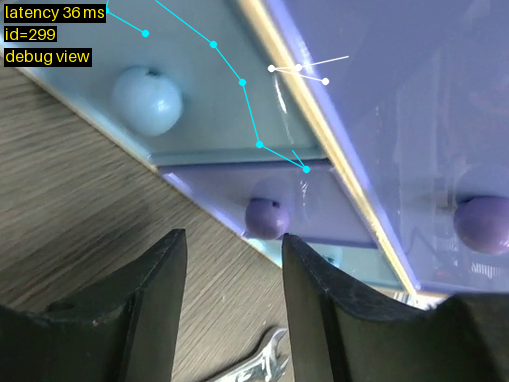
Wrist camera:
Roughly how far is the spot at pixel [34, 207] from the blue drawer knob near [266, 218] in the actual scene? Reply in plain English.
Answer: 8.4 cm
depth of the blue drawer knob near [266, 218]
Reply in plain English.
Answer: Maybe 15.1 cm.
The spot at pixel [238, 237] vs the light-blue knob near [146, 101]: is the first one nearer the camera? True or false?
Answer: False.
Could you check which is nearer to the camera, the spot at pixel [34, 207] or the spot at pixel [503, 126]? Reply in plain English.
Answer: The spot at pixel [503, 126], by the look of it.
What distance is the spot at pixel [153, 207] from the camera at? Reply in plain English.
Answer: Roughly 15.2 cm.
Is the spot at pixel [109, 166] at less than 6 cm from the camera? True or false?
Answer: False.
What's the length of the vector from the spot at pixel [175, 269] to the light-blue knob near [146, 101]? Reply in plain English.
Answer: Just about 5.2 cm.
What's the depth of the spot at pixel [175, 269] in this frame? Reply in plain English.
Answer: Somewhere near 11.3 cm.
